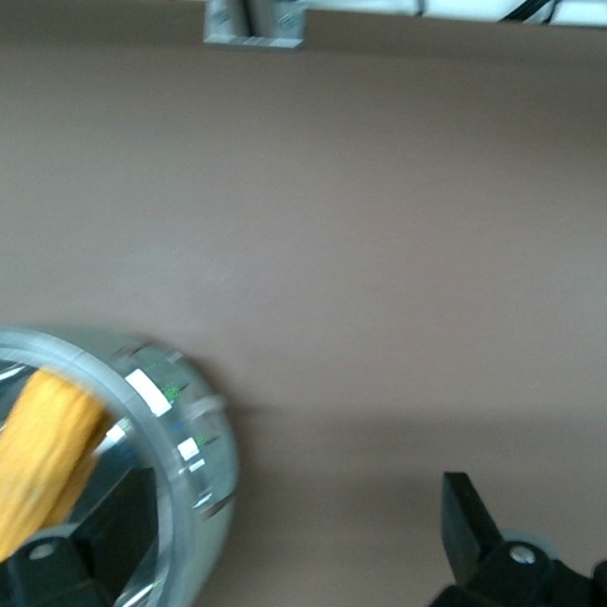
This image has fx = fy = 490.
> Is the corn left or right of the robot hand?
left
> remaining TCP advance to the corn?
approx. 13.7 cm
